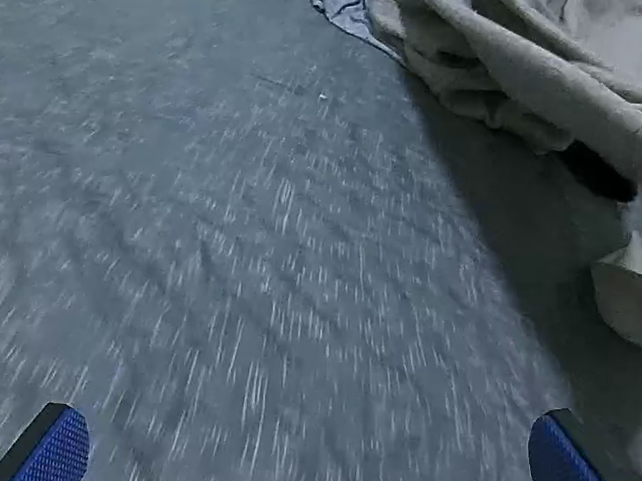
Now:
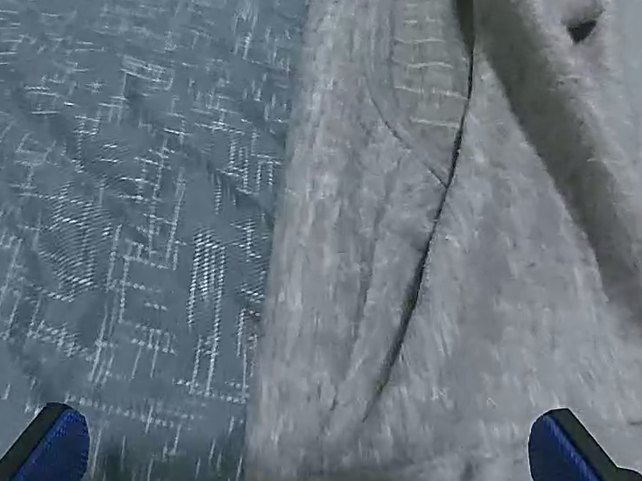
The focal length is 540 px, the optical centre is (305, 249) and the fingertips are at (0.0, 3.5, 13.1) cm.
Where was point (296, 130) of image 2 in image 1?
[319, 296]
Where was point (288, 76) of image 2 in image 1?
[314, 253]
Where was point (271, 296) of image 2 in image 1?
[300, 412]
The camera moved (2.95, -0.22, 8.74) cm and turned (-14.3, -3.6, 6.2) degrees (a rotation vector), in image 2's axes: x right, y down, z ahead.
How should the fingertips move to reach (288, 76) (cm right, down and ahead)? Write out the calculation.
In image 1: (314, 253)
Lens distortion: small
Without the rotation = (314, 253) rotated by (14.3, 3.6, -6.2) degrees = (342, 113)
Parallax in x = 342 - 288 = 54 px
Pixels from centre = 342 - 305 = 37 px
Depth = (focal length * move right - pixels from centre * move ahead) / parallax = (540 * 2.95 - 37 * 8.74) / 54 = (1593 - 323.38) / 54 = 1269.62 / 54 = 23.5 cm
Right of the camera ~ -0.8 cm
Down from the camera ~ -7.8 cm
Offset = (right, down, depth) - fingertips = (-0.8, -7.8, 23.5) - (0.0, 3.5, 13.1) = (-0.8, -11.3, 10.4) cm
Between the fingers? no
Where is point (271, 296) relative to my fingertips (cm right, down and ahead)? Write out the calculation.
In image 1: (300, 412)
Lens distortion: small
Without the rotation = (300, 412) rotated by (14.3, 3.6, -6.2) degrees = (343, 271)
Parallax in x = 343 - 271 = 72 px
Pixels from centre = 343 - 305 = 38 px
Depth = (focal length * move right - pixels from centre * move ahead) / parallax = (540 * 2.95 - 38 * 8.74) / 72 = (1593 - 332.12) / 72 = 1260.88 / 72 = 17.5 cm
Right of the camera = (x - centre x) * depth / focal length = (271 - 305) * 17.5 / 540 = -1.1 cm
Down from the camera = (y - centre y) * depth / focal length = (296 - 249) * 17.5 / 540 = 1.5 cm
Offset = (right, down, depth) - fingertips = (-1.1, 1.5, 17.5) - (0.0, 3.5, 13.1) = (-1.1, -2.0, 4.4) cm
Between the fingers? no
